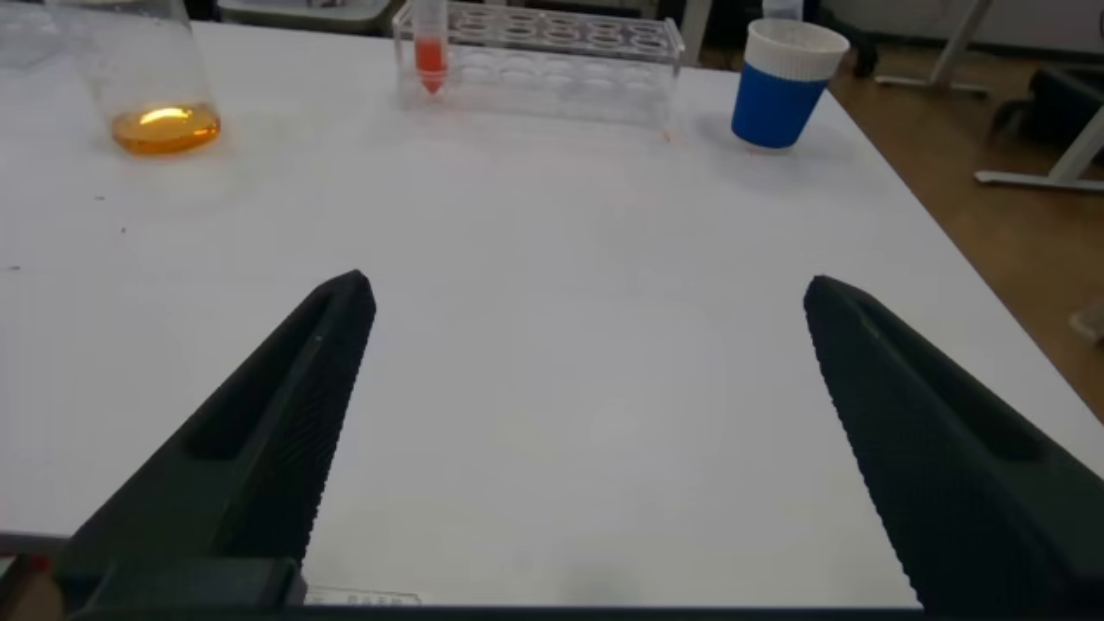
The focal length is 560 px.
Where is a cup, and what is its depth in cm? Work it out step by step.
Pixel: (796, 50)
Edges: (741, 77), (821, 92)
Size in pixels = √((821 − 741)² + (92 − 77)²) = 81 px
Physical size ≈ 6.3 cm
Distance from the camera = focal length × physical size / size in pixels = 560 × 6.3 / 81 = 43.6 cm
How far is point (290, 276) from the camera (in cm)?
32.8
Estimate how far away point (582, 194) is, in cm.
41.9
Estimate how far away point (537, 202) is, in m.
0.404
